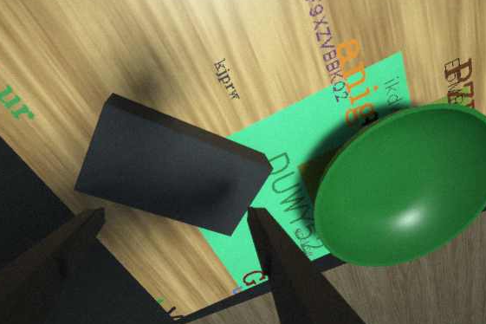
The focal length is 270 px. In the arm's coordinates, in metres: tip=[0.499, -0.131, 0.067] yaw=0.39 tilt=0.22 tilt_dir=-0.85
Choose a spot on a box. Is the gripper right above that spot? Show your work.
Box: at (171, 167)
Where the gripper would land: (177, 166)
Gap right in the picture ≈ -0.004 m
Gap up in the picture ≈ -0.001 m
Picture right, in the arm's axes = (cos(yaw), sin(yaw)) = (cos(0.39), sin(0.39)) = (0.925, 0.380)
Picture up, in the arm's axes = (-sin(yaw), cos(yaw)) = (-0.380, 0.925)
Move = gap right × picture right + gap up × picture up = -0.004 × (0.925, 0.380) + (-0.001) × (-0.380, 0.925) = (-0.003, -0.002) m
Goal = tip + move = (0.499, -0.131) + (-0.003, -0.002) = (0.496, -0.133) m
Distance to move = √((-0.003)² + (-0.002)²) = 0.004 m
Lined up (within 0.02 m)? 0.004 < 0.02, so yes
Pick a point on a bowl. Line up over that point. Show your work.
Bowl: at (405, 185)
Where the gripper would land: (177, 166)
Gap right in the picture ≈ 0.163 m
Gap up in the picture ≈ -0.035 m
Picture right, in the arm's axes = (cos(yaw), sin(yaw)) = (cos(0.39), sin(0.39)) = (0.925, 0.380)
Picture up, in the arm's axes = (-sin(yaw), cos(yaw)) = (-0.380, 0.925)
Move = gap right × picture right + gap up × picture up = 0.163 × (0.925, 0.380) + (-0.035) × (-0.380, 0.925) = (0.164, 0.030) m
Goal = tip + move = (0.499, -0.131) + (0.164, 0.030) = (0.663, -0.101) m
Distance to move = √(0.164² + 0.030²) = 0.167 m
Lined up before moving (within 0.02 m)? 0.167 ≥ 0.02, so no
